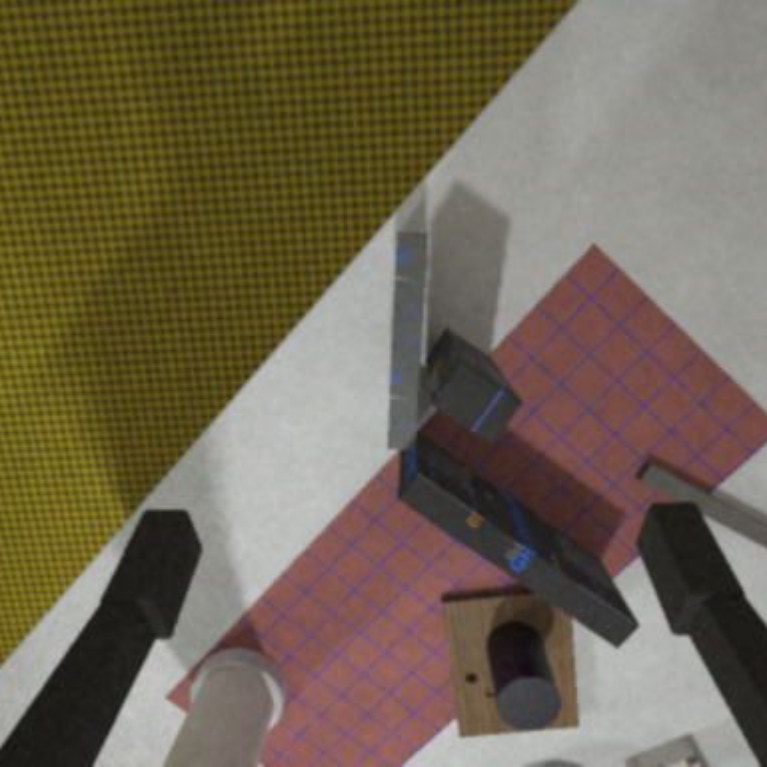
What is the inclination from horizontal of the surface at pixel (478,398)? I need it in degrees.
about 0 degrees
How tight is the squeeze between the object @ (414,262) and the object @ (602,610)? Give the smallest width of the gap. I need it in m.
about 0.005 m
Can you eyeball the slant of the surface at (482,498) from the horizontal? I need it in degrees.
about 90 degrees
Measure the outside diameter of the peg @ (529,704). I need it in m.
about 0.053 m
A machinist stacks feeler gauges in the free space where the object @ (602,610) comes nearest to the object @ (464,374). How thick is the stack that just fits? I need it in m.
about 0.057 m
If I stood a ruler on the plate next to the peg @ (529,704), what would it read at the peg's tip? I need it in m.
about 0.068 m
